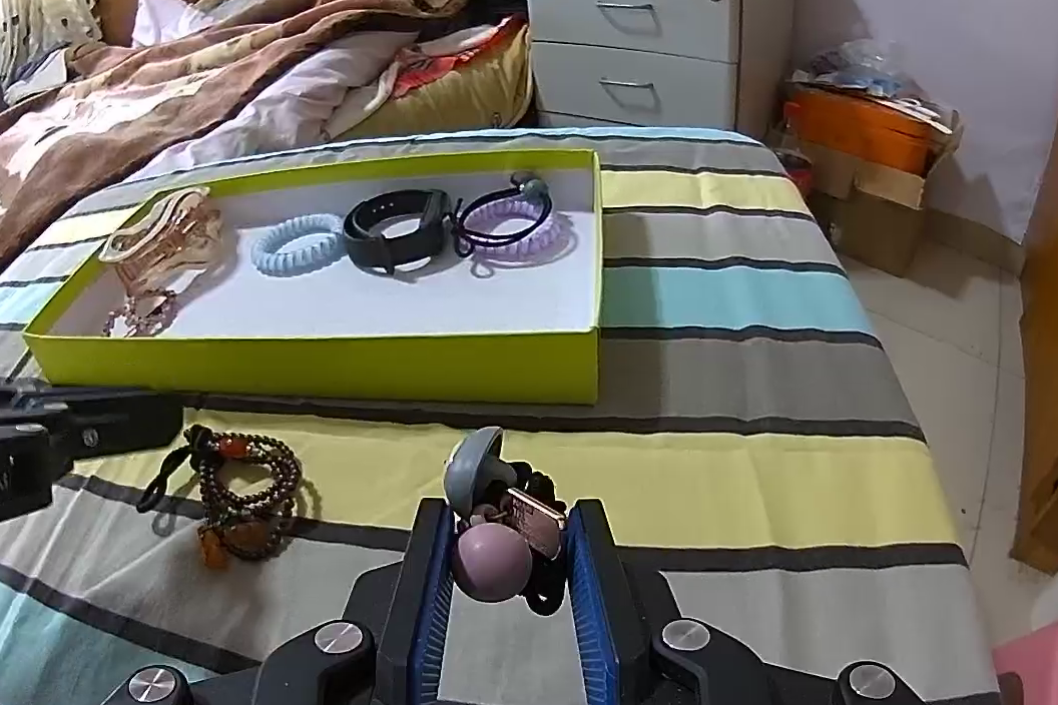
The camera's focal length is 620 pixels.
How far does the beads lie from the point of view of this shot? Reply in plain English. The distance between the camera and the beads comes out to 198 mm.
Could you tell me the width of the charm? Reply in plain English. A grasp on the charm requires a jaw opening of about 21 mm.
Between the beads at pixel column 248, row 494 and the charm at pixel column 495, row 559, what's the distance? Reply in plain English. A string stretched from the beads to the charm would measure 126 mm.
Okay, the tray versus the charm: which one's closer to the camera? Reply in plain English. Of the tray and the charm, the lower depth value goes to the charm.
